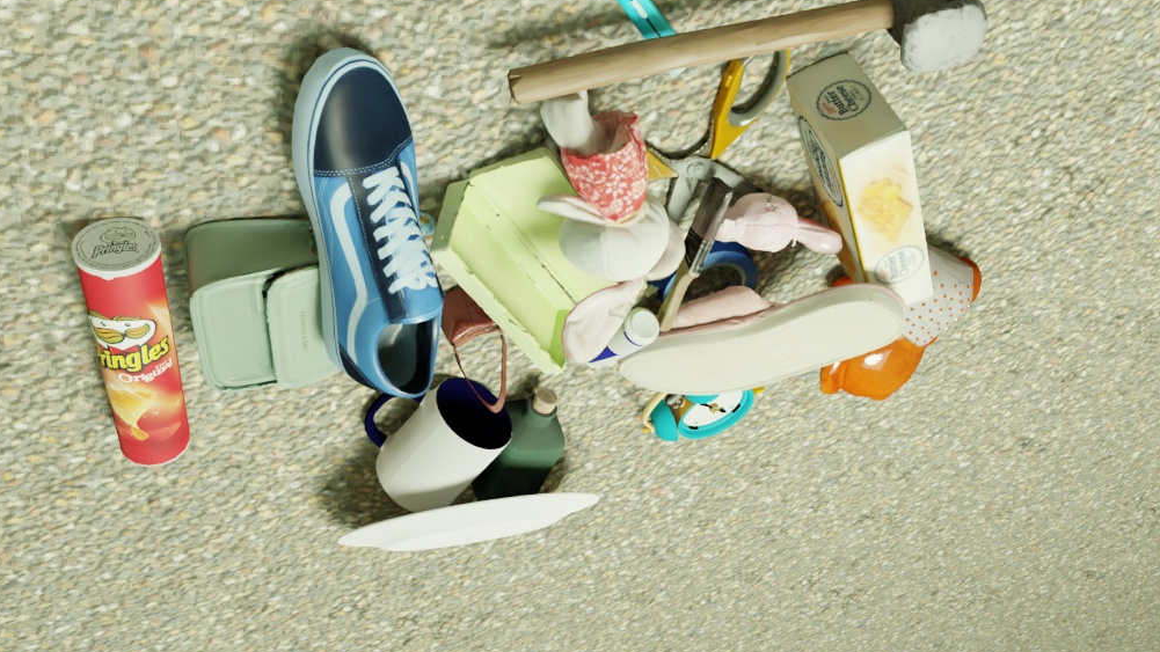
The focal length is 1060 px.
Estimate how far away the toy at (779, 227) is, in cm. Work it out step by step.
Edge pixels: (725, 212), (842, 243)
True size across the view ≈ 10.0 cm
Apparent size = √((842 − 725)² + (243 − 212)²) = 121 px
Distance from the camera = focal length × true size / apparent size = 1060 × 10.0 / 121 = 87.6 cm
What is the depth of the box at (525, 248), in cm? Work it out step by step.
Edge pixels: (470, 174), (565, 363)
True size across the view ≈ 16.7 cm
Apparent size = √((565 − 470)² + (363 − 174)²) = 212 px
Distance from the camera = focal length × true size / apparent size = 1060 × 16.7 / 212 = 83.5 cm
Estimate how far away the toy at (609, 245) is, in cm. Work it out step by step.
Edge pixels: (547, 100), (594, 359)
True size across the view ≈ 18.9 cm
Apparent size = √((594 − 547)² + (359 − 100)²) = 263 px
Distance from the camera = focal length × true size / apparent size = 1060 × 18.9 / 263 = 76.2 cm
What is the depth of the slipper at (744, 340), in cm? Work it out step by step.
Edge pixels: (628, 380), (904, 306)
True size across the view ≈ 24.8 cm
Apparent size = √((904 − 628)² + (380 − 306)²) = 286 px
Distance from the camera = focal length × true size / apparent size = 1060 × 24.8 / 286 = 91.9 cm
